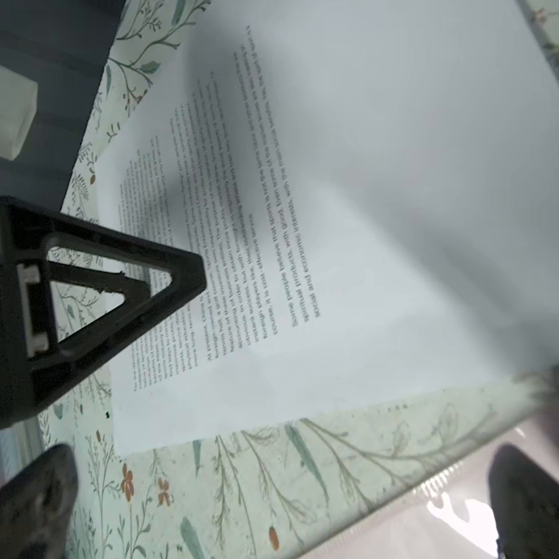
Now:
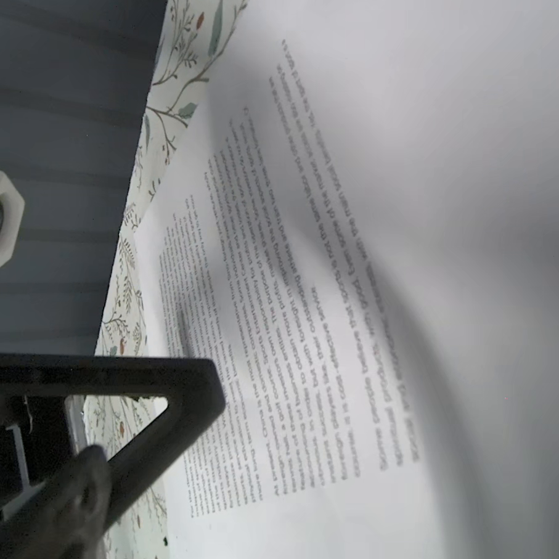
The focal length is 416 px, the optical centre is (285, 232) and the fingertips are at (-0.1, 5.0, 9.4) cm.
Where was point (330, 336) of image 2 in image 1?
[258, 248]
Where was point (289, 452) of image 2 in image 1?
[222, 329]
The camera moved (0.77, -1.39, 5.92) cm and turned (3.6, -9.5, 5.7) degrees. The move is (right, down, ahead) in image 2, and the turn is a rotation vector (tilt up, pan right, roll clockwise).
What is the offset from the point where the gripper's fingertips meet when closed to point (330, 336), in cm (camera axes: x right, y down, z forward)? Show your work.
Same point in image 1: (258, 248)
Lens distortion: small
Without the rotation = (258, 248) rotated by (-3.6, 9.5, -5.7) degrees = (330, 274)
Parallax in y = 274 - 336 = -62 px
Pixels from centre = 274 - 232 = 42 px
Depth = (focal length * move down - pixels from centre * move ahead) / parallax = (416 * (-1.39) - 42 * 5.92) / (-62) = (-578.24 - 248.64) / (-62) = -826.88 / (-62) = 13.3 cm
Right of the camera ≈ 1.4 cm
Down from the camera ≈ 3.1 cm
Offset = (right, down, depth) - fingertips = (1.4, 3.1, 13.3) - (-0.1, 5.0, 9.4) = (1.5, -1.9, 3.9) cm
Between the fingers? no
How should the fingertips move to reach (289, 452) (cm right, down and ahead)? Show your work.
Same point in image 1: (222, 329)
Lens distortion: small
Without the rotation = (222, 329) rotated by (-3.6, 9.5, -5.7) degrees = (302, 358)
Parallax in y = 358 - 452 = -94 px
Pixels from centre = 358 - 232 = 126 px
Depth = (focal length * move down - pixels from centre * move ahead) / parallax = (416 * (-1.39) - 126 * 5.92) / (-94) = (-578.24 - 745.92) / (-94) = -1324.16 / (-94) = 14.1 cm
Right of the camera ≈ 0.2 cm
Down from the camera ≈ 7.0 cm
Offset = (right, down, depth) - fingertips = (0.2, 7.0, 14.1) - (-0.1, 5.0, 9.4) = (0.3, 2.0, 4.7) cm
Between the fingers? no
